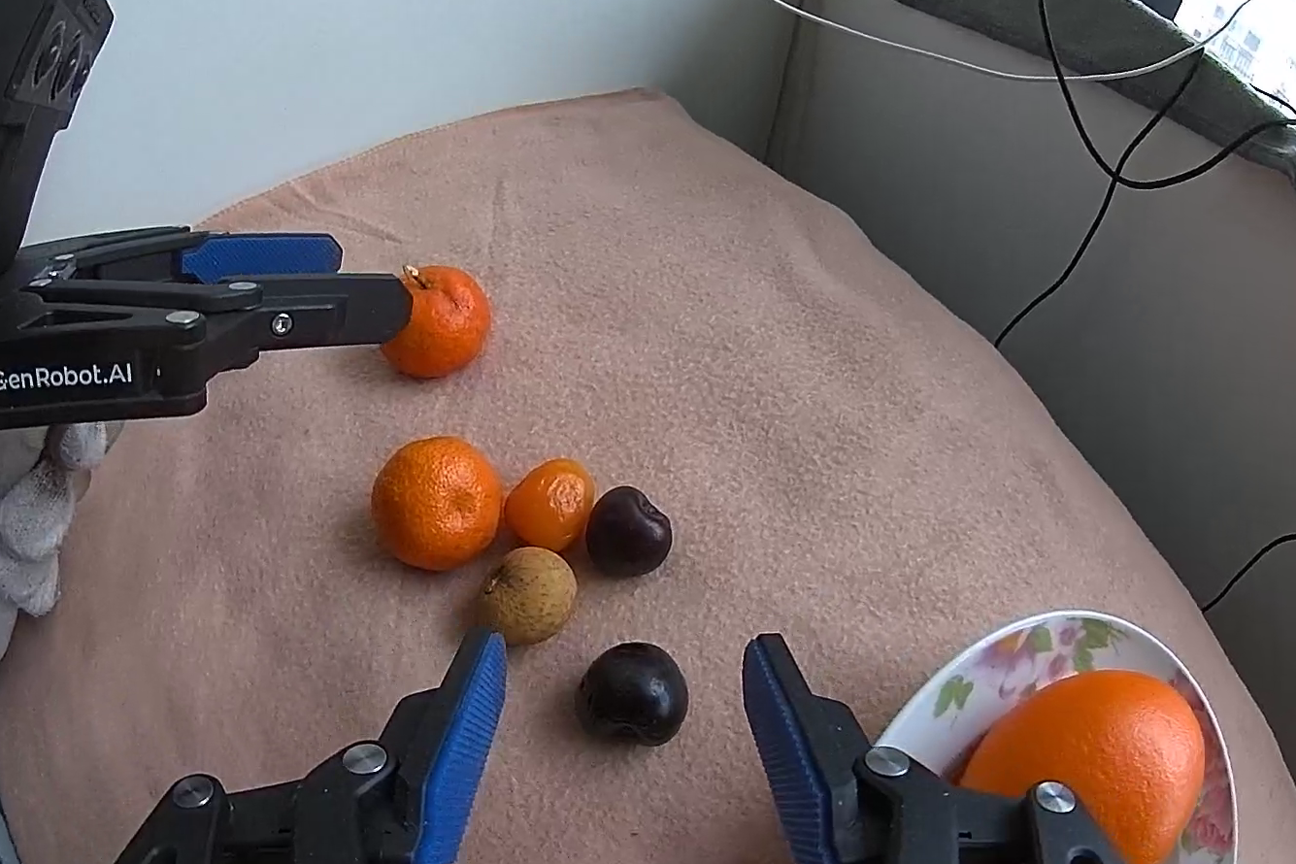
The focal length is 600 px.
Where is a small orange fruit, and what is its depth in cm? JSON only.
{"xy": [549, 503], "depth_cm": 16.3}
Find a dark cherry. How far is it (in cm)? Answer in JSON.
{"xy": [632, 694], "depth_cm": 13.4}
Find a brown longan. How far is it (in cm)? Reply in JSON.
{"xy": [528, 595], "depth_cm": 14.6}
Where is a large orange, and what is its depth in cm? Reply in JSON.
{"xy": [1091, 765], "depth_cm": 8.7}
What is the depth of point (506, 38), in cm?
25.9
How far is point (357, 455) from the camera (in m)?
0.18
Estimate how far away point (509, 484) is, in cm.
18.2
